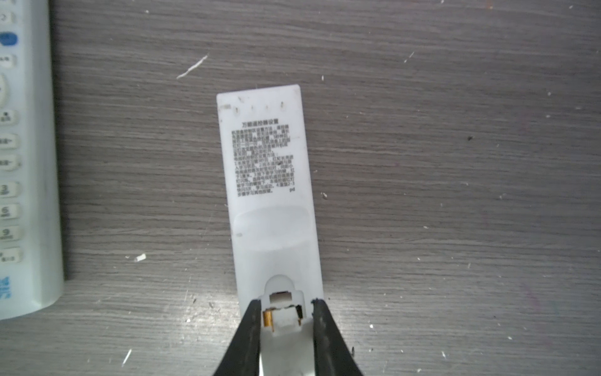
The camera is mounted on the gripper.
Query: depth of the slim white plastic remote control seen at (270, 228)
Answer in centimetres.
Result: 11.6 cm from the camera.
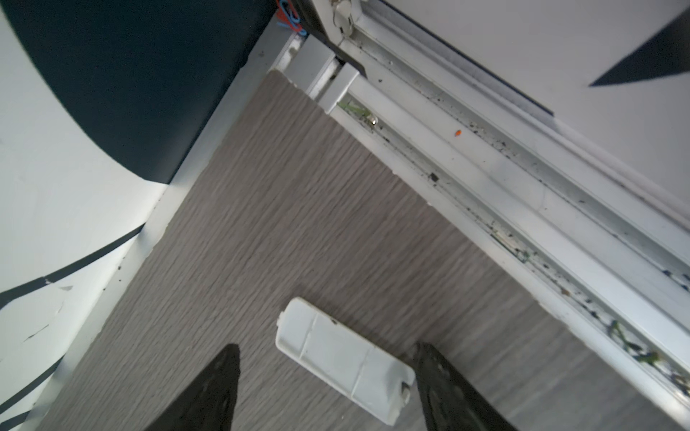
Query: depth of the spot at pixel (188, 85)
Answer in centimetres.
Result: 14.4 cm from the camera.
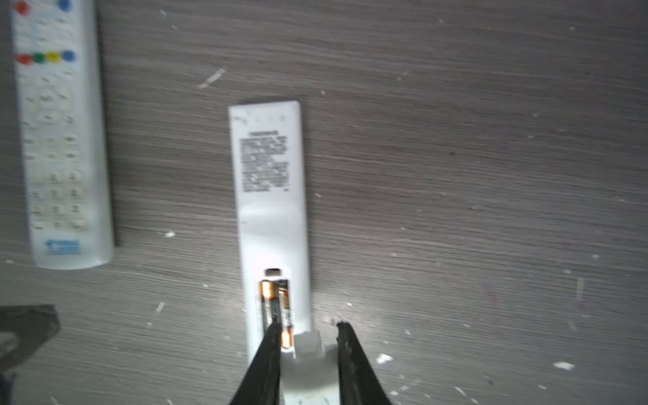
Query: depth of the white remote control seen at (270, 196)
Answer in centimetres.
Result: 15.7 cm from the camera.
